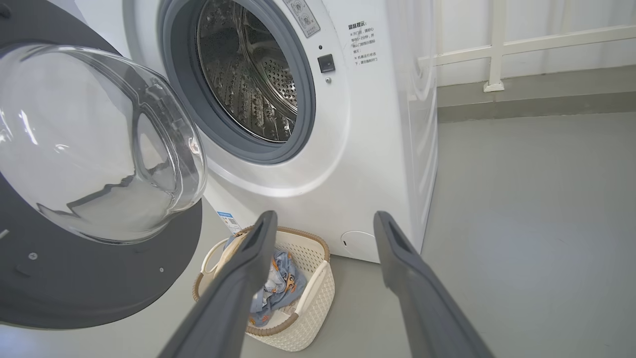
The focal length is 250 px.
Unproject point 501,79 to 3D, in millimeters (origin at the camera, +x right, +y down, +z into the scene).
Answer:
(699, -380, 914)

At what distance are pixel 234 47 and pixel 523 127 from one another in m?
0.93

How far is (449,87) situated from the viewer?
3.294 feet

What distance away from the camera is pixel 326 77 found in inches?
13.01

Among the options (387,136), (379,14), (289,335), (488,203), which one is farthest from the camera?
(488,203)

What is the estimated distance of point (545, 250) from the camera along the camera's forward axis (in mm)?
461

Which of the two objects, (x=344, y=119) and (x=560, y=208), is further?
(x=560, y=208)

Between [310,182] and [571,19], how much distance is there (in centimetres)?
99.1

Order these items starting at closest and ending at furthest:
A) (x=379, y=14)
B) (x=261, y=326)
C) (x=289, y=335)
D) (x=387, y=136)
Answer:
(x=379, y=14), (x=387, y=136), (x=289, y=335), (x=261, y=326)

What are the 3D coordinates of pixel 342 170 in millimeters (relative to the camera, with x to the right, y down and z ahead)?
(40, -14, 400)

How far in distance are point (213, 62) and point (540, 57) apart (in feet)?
3.66

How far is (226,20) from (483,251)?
749 mm

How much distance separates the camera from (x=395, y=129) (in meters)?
0.32

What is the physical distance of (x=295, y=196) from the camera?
50.0 cm

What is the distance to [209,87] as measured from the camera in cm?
52.3

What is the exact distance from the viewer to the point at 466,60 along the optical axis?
2.899 feet

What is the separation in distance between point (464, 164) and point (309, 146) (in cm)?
55.5

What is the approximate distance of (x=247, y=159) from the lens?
51.7 centimetres

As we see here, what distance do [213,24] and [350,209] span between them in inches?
18.65

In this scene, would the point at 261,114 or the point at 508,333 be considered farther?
the point at 261,114

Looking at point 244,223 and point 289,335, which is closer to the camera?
point 289,335

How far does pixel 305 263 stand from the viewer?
56.8 centimetres

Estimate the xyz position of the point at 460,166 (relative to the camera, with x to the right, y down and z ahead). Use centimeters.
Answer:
(43.1, -3.8, 73.6)
